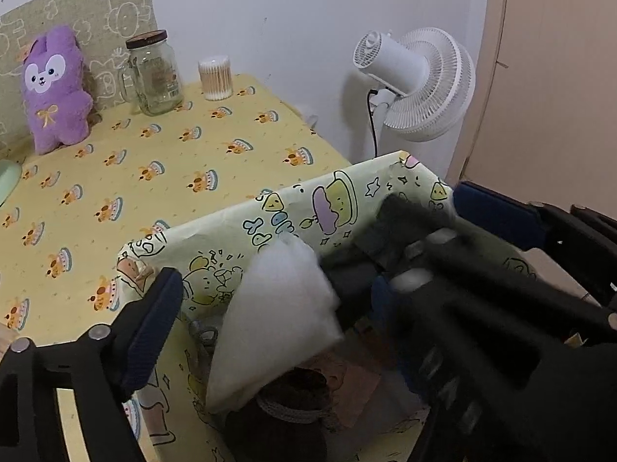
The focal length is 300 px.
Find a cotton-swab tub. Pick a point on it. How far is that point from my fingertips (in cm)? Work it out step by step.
Where the fingertips would meet: at (274, 271), depth ≈ 13.1 cm
Cotton-swab tub: at (216, 79), depth ≈ 49.6 cm
Forward = object depth − fingertip depth = 49.6 − 13.1 = 36.5 cm
Right of the fingertips ≈ -10.3 cm
Down from the fingertips ≈ -23.4 cm
Straight-line distance = √(forward² + right² + down²) = √(36.5² + (-10.3)² + (-23.4)²) = 44.6 cm
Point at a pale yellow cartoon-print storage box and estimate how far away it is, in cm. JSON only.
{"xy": [321, 193], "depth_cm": 17.9}
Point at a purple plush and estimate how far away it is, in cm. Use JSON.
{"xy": [55, 91], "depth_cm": 38.7}
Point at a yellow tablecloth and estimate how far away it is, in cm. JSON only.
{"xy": [155, 164], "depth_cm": 37.4}
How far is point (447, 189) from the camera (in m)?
0.17
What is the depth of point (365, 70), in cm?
57.8
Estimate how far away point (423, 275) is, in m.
0.07
